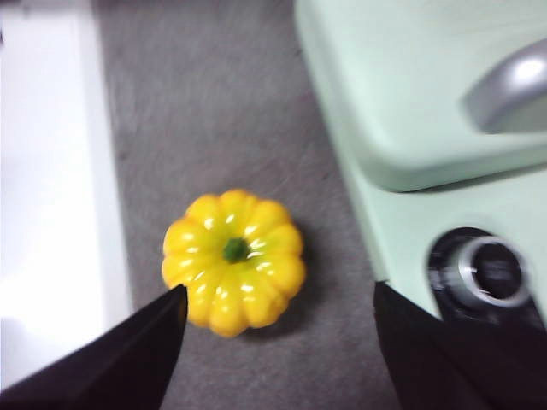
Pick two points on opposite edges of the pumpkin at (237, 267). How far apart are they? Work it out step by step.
Physical size ≈ 7.9 cm
Opposite edges: (199, 198), (269, 324)
Apparent size = √((269 - 199)² + (324 - 198)²) = 144 px
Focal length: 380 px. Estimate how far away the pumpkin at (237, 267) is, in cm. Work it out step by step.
Depth = focal length × physical size / apparent size = 380 × 7.9 / 144 = 20.8 cm
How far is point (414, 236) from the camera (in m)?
0.203
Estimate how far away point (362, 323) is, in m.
0.242
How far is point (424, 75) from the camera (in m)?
0.198
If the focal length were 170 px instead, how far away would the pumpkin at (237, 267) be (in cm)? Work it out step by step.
Depth = focal length × physical size / apparent size = 170 × 7.9 / 144 = 9.3 cm
